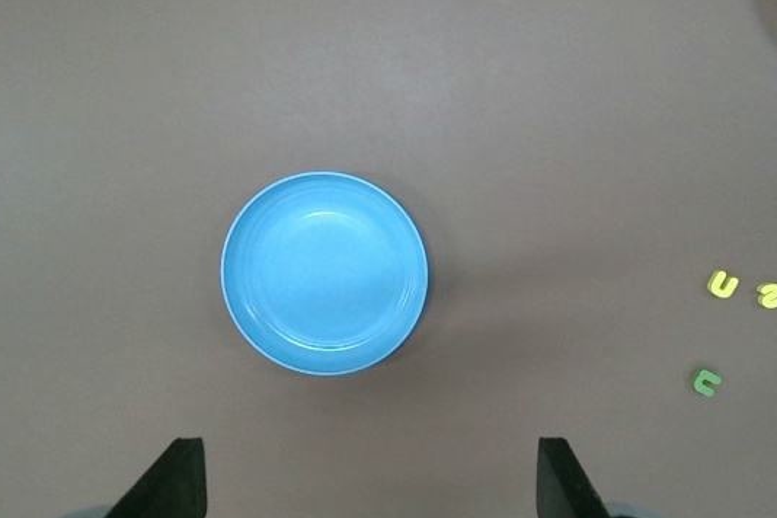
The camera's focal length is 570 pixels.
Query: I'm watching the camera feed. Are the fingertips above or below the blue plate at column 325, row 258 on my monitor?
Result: In the photo, the fingertips are below the blue plate at column 325, row 258.
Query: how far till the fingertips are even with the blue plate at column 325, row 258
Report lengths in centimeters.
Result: The blue plate at column 325, row 258 is 39.2 cm ahead.
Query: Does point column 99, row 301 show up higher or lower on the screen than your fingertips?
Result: In the 2D image, point column 99, row 301 appears higher than the fingertips.
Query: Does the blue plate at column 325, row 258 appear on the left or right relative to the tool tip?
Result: Confirmed: left.
